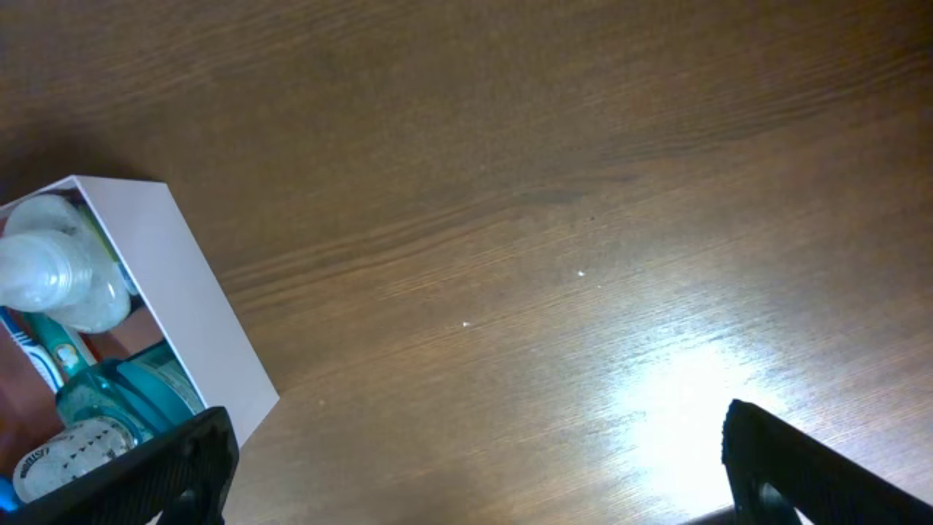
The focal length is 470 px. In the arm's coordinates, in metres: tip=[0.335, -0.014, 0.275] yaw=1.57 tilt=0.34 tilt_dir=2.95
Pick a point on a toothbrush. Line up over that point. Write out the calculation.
Toothbrush: at (31, 347)
Going straight down, the gripper lands at: (440, 269)
Gap right in the image ≈ -0.299 m
Gap up in the image ≈ -0.054 m
Image right, in the arm's axes = (cos(yaw), sin(yaw)) = (cos(1.57), sin(1.57)) = (0.001, 1.000)
Image up, in the arm's axes = (-sin(yaw), cos(yaw)) = (-1.000, 0.001)
Move = gap right × image right + gap up × image up = -0.299 × (0.001, 1.000) + (-0.054) × (-1.000, 0.001) = (0.054, -0.299) m
New position = tip + move = (0.335, -0.014) + (0.054, -0.299) = (0.389, -0.313) m
Distance to move = √(0.054² + (-0.299)²) = 0.304 m
Already lined up (within 0.02 m)? 0.304 ≥ 0.02, so no
